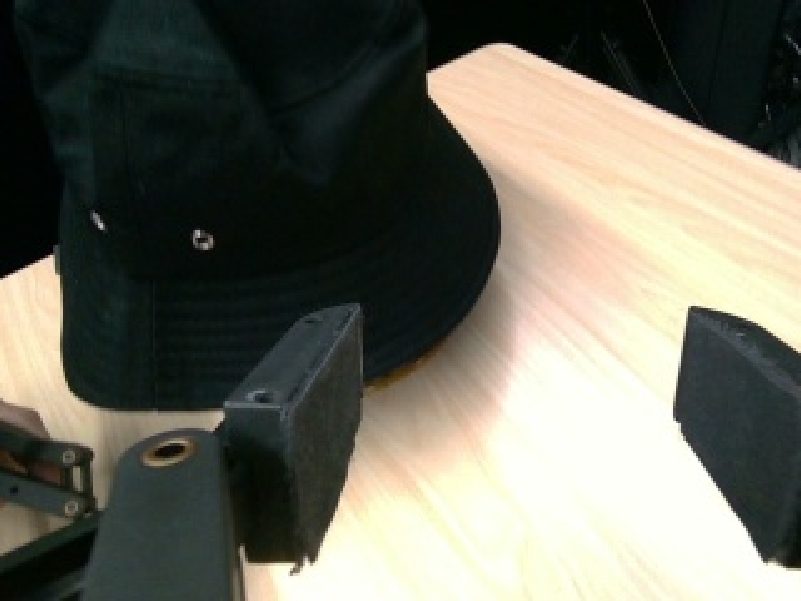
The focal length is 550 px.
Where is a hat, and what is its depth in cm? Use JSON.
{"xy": [249, 189], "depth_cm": 21.7}
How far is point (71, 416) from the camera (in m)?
0.37
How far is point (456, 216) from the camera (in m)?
0.32
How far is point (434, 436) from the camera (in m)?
0.32
